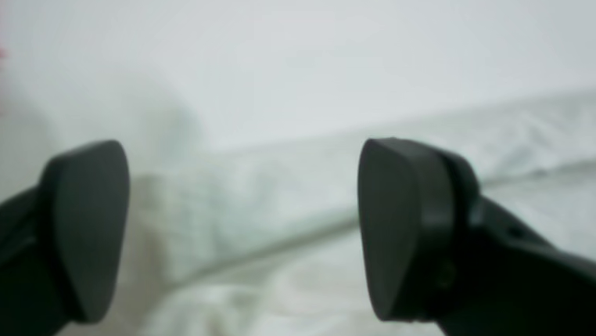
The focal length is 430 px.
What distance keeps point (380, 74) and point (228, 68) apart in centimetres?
8.1

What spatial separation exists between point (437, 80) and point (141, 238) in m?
0.174

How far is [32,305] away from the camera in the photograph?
0.237 ft

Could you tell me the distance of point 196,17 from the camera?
24.5 centimetres

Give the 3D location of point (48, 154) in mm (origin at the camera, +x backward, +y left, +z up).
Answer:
(-234, 145, 8)

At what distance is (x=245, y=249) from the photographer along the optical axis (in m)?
0.214

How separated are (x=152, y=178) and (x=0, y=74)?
0.124 metres

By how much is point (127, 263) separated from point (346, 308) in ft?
0.385

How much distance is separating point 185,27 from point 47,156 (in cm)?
10.9

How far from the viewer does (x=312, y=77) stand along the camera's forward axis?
230mm

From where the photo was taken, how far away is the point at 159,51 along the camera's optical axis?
24.3 cm

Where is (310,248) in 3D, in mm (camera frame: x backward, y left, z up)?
(-212, -6, -40)

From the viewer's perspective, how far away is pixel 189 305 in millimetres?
211

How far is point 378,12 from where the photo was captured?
0.235 meters

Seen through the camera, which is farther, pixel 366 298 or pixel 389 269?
pixel 366 298

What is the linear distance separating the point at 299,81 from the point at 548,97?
0.120 m

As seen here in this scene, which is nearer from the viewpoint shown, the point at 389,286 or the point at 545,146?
the point at 389,286

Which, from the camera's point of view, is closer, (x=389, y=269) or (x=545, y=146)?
(x=389, y=269)

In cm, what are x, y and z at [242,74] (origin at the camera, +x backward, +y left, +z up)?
(-23.5, 3.1, 5.1)

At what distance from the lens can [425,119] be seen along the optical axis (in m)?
0.221

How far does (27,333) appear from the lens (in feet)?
0.235
